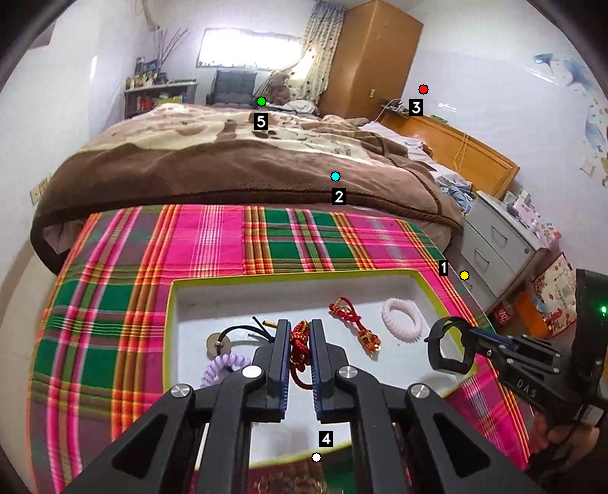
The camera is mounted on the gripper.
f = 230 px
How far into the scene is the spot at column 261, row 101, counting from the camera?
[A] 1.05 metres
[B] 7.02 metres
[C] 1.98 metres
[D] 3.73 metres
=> C
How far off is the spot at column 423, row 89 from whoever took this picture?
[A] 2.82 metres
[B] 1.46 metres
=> B
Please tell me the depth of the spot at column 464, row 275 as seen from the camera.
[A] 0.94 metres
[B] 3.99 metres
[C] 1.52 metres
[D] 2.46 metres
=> A
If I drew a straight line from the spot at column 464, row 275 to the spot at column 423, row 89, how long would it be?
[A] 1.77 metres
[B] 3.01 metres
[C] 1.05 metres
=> A
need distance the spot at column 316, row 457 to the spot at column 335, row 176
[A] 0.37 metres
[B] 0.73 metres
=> B
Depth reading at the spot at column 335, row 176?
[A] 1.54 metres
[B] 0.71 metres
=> B
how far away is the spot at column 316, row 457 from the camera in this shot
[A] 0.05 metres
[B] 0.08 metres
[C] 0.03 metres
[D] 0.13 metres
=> D
